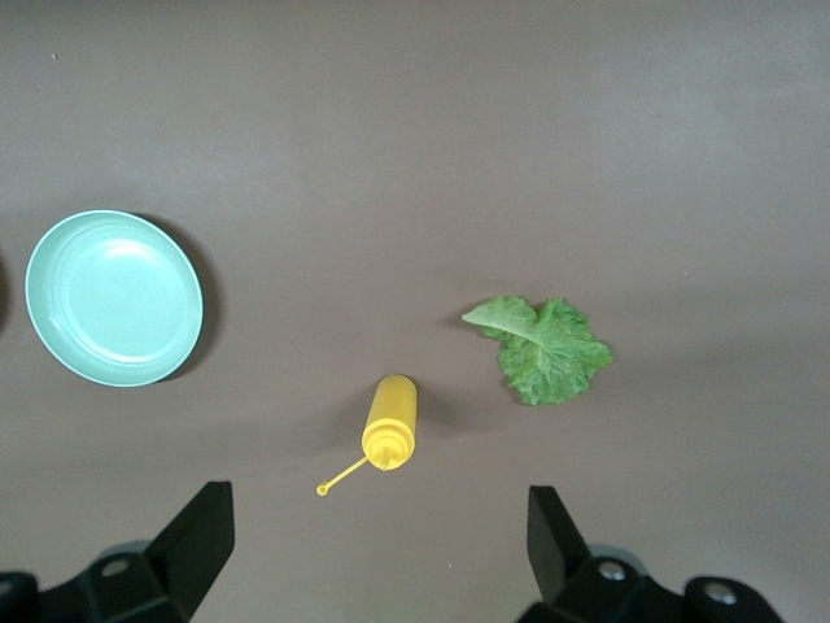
Q: Which way should the gripper move sideways to back away from the green lettuce leaf @ (551,356), left or right, from the camera's view?
A: left
Q: If the gripper were lined up over the yellow squeeze bottle @ (391,425) but meant to reach the green lettuce leaf @ (551,356), which way should it shift in the image, right or left?
A: right
